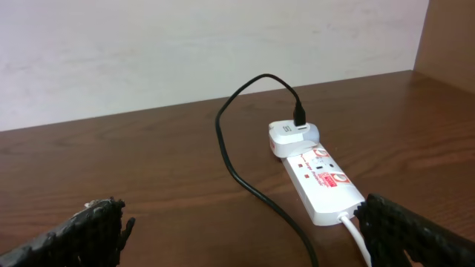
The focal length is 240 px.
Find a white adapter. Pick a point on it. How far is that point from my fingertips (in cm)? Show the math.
Where the fingertips would meet: pixel (234, 220), depth: about 9.5 cm
White adapter: pixel (294, 139), depth: about 33.8 cm
Ahead = object depth - fingertip depth = 33.8 - 9.5 = 24.3 cm
Right of the fingertips: about 8.3 cm
Down from the fingertips: about -2.5 cm
Distance = sqrt(ahead^2 + right^2 + down^2) = sqrt(24.3^2 + 8.3^2 + (-2.5)^2) = 25.8 cm
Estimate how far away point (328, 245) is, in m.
0.251
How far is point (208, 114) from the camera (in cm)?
54.5
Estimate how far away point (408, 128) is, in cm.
41.6
